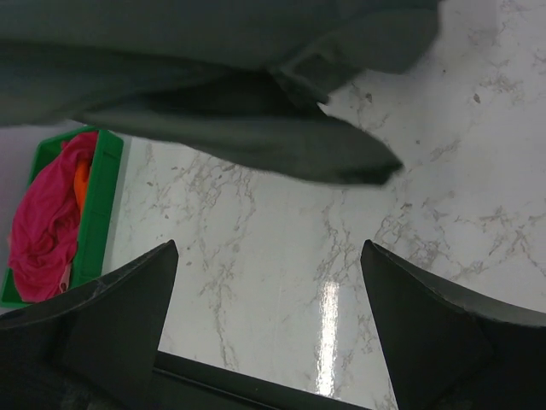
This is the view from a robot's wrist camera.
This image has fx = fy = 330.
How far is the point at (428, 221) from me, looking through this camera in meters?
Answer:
0.380 m
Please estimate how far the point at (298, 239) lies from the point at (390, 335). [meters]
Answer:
0.337 m
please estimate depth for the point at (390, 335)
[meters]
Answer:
0.117 m
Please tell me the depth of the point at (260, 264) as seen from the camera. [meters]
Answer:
0.472 m
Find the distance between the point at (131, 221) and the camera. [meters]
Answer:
0.632 m
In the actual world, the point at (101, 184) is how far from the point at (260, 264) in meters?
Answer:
0.385 m
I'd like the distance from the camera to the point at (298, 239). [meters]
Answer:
0.454 m
